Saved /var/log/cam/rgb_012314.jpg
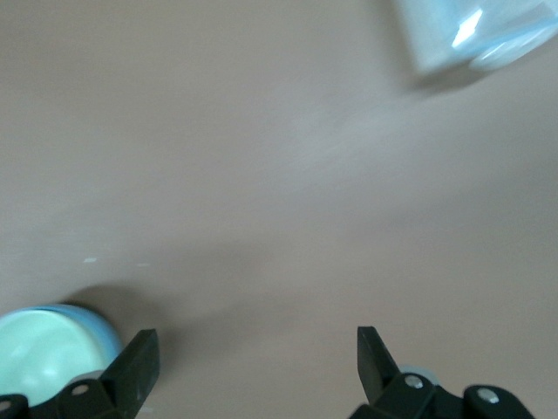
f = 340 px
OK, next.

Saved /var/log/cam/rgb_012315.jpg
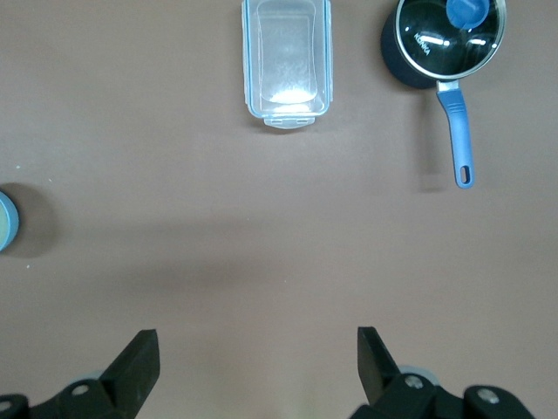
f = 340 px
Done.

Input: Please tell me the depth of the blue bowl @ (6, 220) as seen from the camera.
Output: 56.4 centimeters
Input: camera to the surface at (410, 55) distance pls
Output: 53.2 centimeters
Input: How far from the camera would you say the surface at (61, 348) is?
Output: 64.3 centimeters
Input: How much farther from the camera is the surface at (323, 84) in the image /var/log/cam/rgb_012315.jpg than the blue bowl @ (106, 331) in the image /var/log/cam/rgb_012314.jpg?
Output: 19.5 centimeters
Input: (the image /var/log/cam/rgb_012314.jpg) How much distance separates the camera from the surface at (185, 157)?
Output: 36.7 centimeters
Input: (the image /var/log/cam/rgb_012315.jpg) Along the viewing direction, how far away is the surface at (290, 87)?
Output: 56.4 centimeters
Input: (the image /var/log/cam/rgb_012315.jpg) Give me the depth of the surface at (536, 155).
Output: 63.1 centimeters
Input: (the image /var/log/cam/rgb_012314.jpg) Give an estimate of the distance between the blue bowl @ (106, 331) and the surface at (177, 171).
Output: 18.4 centimeters
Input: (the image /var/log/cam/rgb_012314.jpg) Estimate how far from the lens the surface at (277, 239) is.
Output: 37.7 centimeters
